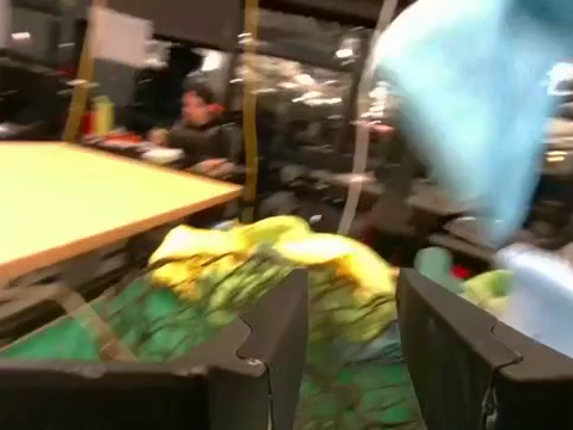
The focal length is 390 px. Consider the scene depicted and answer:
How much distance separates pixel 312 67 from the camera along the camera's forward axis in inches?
134.48

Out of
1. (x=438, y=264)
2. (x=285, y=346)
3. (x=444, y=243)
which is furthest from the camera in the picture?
(x=444, y=243)

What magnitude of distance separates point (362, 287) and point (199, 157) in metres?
2.095

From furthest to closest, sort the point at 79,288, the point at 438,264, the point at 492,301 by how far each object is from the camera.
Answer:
the point at 438,264
the point at 79,288
the point at 492,301

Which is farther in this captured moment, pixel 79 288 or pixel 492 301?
pixel 79 288

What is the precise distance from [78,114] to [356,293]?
217.1cm

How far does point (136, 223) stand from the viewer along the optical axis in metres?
0.790

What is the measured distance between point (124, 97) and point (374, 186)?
10.246 feet

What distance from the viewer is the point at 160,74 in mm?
3551

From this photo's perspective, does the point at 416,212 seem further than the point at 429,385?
Yes

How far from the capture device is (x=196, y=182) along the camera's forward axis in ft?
4.224

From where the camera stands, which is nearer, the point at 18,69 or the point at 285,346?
the point at 285,346

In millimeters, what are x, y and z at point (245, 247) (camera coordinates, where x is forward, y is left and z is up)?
(563, 58, -48)

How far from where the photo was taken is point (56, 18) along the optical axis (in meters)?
3.461

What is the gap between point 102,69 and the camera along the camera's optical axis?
11.494ft

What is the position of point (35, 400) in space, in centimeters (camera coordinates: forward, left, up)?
(3.6, 2.3, -1.7)

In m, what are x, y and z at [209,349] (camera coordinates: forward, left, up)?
(0.062, 0.012, -0.022)

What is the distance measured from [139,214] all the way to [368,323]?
57.0cm

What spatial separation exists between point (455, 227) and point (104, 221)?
877 millimetres

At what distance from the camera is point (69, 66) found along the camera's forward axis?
84.21 inches

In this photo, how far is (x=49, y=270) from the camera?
0.622 metres

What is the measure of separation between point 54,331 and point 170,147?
6.816 ft

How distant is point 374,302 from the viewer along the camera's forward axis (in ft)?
1.523
